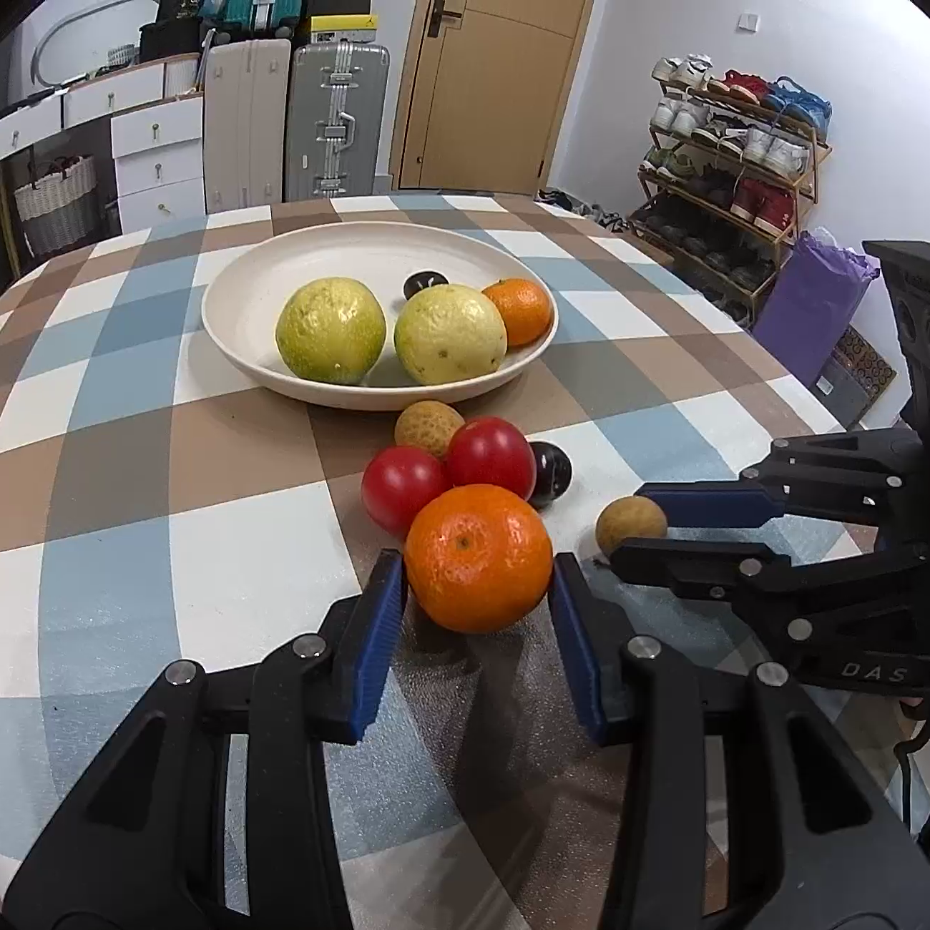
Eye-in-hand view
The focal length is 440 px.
**If columns are counted from the image's left edge, is the rough tan fruit at (x=629, y=518)'s column number minus the large orange at (x=478, y=550)'s positive or negative?**
Positive

**If the robot exchanged the positions of the large orange at (x=478, y=550) and the rough tan fruit at (x=629, y=518), would the large orange at (x=478, y=550) appear on the right or left of the rough tan fruit at (x=629, y=518)?**
Right

